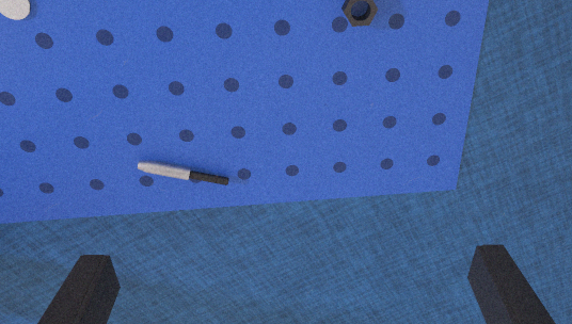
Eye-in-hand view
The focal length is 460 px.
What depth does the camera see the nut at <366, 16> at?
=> about 29.6 cm
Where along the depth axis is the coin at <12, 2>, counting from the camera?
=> about 29.3 cm
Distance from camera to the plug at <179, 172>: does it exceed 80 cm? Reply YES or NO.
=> NO
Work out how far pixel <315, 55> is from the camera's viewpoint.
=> about 31.7 cm
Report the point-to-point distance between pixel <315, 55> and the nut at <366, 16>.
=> about 4.3 cm
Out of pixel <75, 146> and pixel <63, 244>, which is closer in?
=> pixel <75, 146>
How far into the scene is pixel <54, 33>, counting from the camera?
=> about 30.6 cm
